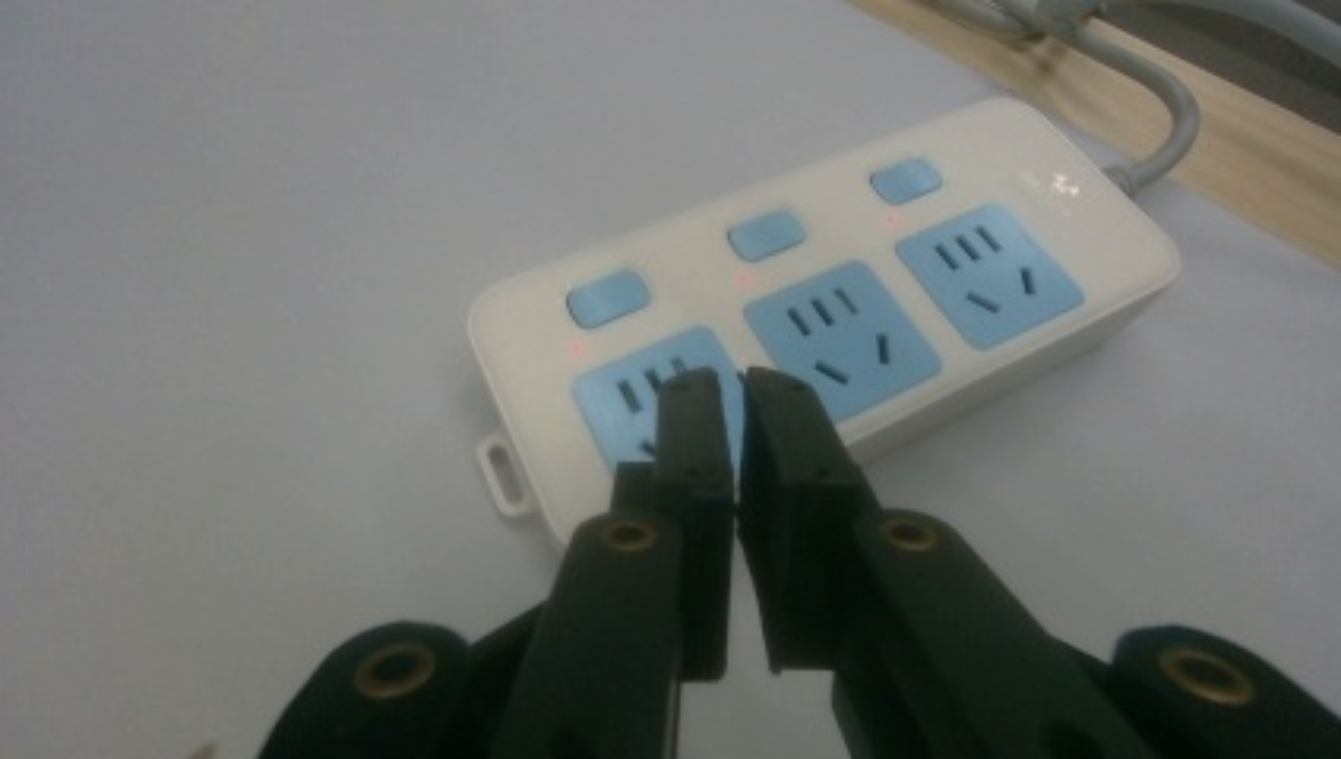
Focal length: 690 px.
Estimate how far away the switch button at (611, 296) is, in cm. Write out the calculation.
Physical size ≈ 1.8 cm
Edge pixels: (569, 313), (643, 284)
Size in pixels = √((643 - 569)² + (313 - 284)²) = 79 px
Depth = focal length × physical size / size in pixels = 690 × 1.8 / 79 = 15.7 cm
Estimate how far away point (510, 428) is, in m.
0.143
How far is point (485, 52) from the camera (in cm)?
24.1
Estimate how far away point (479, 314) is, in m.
0.156
